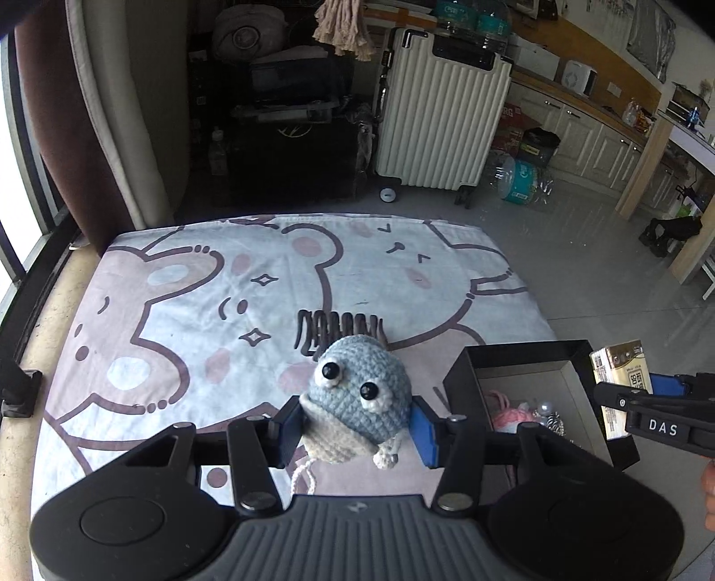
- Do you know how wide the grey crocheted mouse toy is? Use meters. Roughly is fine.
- 0.05m
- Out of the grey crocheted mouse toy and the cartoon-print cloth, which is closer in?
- The grey crocheted mouse toy
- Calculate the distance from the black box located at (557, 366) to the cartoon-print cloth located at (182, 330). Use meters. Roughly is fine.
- 0.50m
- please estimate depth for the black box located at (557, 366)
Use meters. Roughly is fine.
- 0.40m
